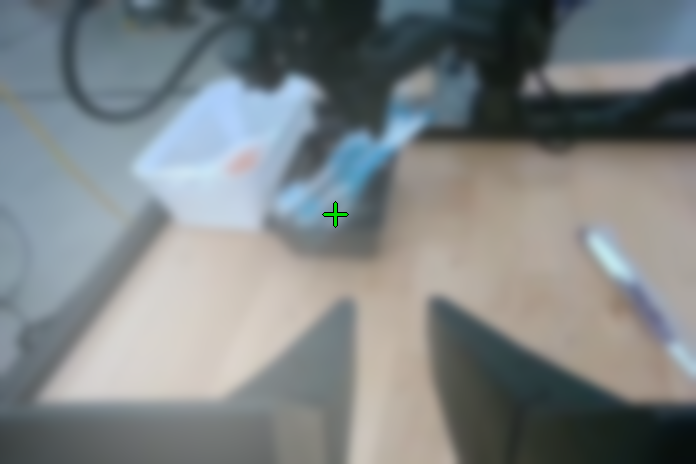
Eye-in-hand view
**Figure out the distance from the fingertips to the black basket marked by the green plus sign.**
29.6 centimeters

